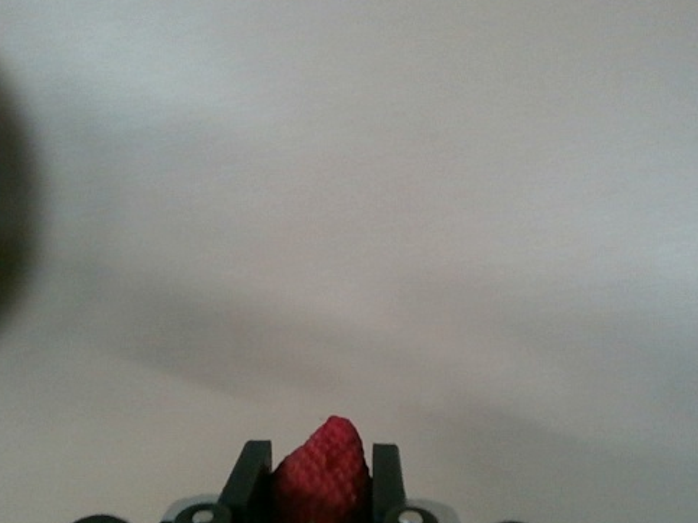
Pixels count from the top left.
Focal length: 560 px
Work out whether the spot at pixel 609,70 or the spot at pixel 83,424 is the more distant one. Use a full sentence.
Between the spot at pixel 83,424 and the spot at pixel 609,70, the one that lies farther from the camera is the spot at pixel 83,424.

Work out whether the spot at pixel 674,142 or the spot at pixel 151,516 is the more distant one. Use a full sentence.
Between the spot at pixel 151,516 and the spot at pixel 674,142, the one that lies farther from the camera is the spot at pixel 151,516.

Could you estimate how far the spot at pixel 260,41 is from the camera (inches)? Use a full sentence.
From where the picture was taken, the spot at pixel 260,41 is about 9.3 inches away.

